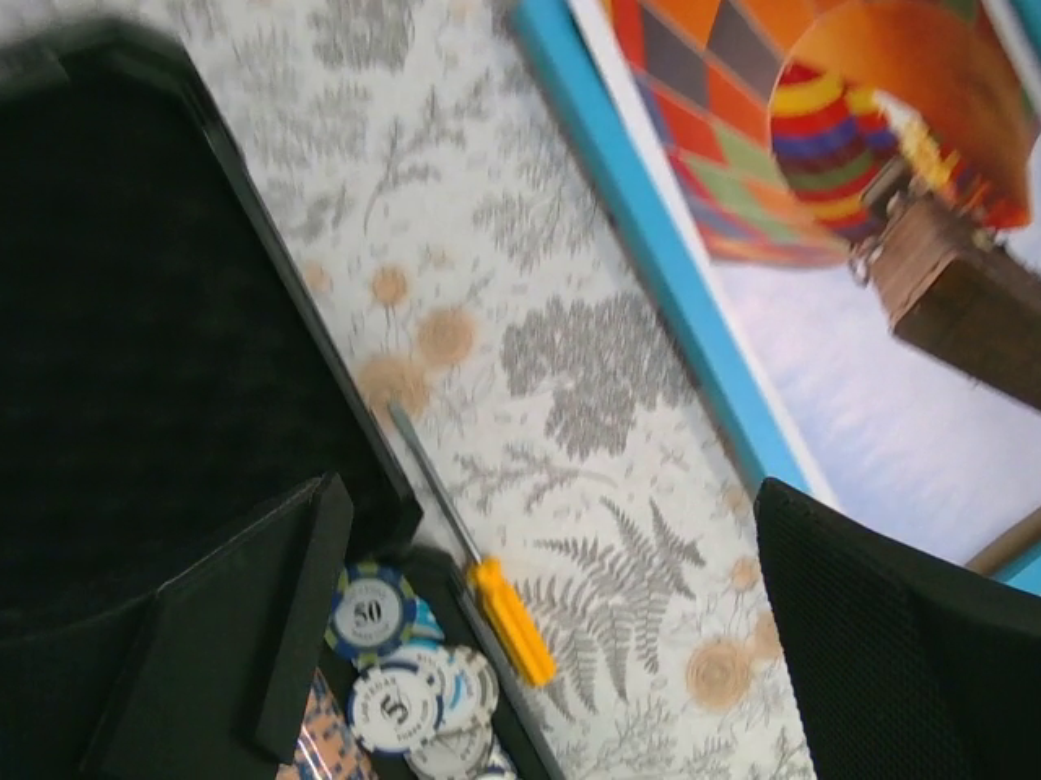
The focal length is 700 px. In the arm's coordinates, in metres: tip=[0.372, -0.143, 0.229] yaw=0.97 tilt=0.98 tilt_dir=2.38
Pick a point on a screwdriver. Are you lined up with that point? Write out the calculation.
Screwdriver: pixel (508, 616)
Spot straight below the gripper: (452, 469)
Gap right in the image ≈ 0.027 m
Gap up in the image ≈ -0.073 m
Image right, in the arm's axes = (cos(yaw), sin(yaw)) = (cos(0.97), sin(0.97)) = (0.565, 0.825)
Image up, in the arm's axes = (-sin(yaw), cos(yaw)) = (-0.825, 0.565)
Move = gap right × image right + gap up × image up = 0.027 × (0.565, 0.825) + (-0.073) × (-0.825, 0.565) = (0.075, -0.019) m
Target = tip + move = (0.372, -0.143) + (0.075, -0.019) = (0.447, -0.162) m
Length of the move = √(0.075² + (-0.019)²) = 0.077 m
Lined up (within 0.02 m)? 0.077 ≥ 0.02, so no
